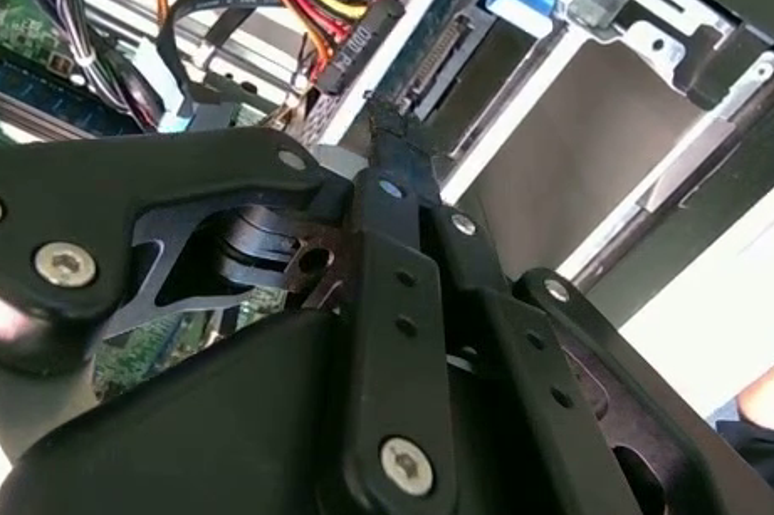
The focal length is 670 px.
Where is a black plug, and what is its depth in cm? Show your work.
Position in the image: (358, 41)
Edge pixels: (325, 93), (393, 0)
Size in the image = sqrt((393 - 325)**2 + (93 - 0)**2) = 115 px
Real size ~ 2.5 cm
Distance from the camera = focal length * real size / size in the image = 670 * 2.5 / 115 = 14.6 cm
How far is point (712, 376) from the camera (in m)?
0.456
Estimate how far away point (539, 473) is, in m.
0.073
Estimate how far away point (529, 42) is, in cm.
17.7
